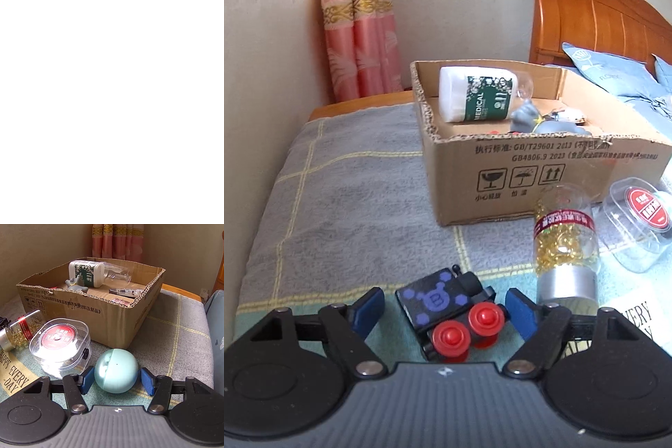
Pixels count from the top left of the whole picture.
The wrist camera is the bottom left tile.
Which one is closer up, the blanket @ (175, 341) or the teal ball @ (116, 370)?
teal ball
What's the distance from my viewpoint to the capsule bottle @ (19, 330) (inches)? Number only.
7
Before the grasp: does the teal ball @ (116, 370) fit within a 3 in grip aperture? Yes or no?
yes
